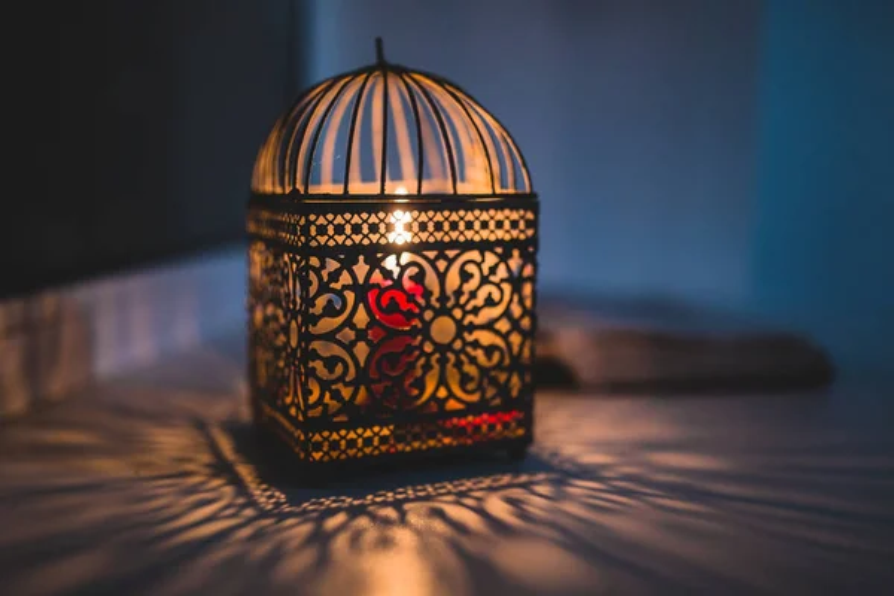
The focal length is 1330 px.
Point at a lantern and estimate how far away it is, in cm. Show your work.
Location: (391, 273)
Edges: (379, 40), (397, 455)
Apparent size = sqrt((397 - 379)**2 + (455 - 40)**2) = 415 px
Physical size ~ 17.2 cm
Depth = focal length * physical size / apparent size = 1330 * 17.2 / 415 = 55.1 cm
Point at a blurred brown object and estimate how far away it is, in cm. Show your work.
Location: (669, 350)
Edges: (538, 338), (833, 368)
Apparent size = sqrt((833 - 538)**2 + (368 - 338)**2) = 297 px
Physical size ~ 15.9 cm
Depth = focal length * physical size / apparent size = 1330 * 15.9 / 297 = 71.2 cm
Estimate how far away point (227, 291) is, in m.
0.892
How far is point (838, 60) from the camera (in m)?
0.960
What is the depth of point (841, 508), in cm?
52.2
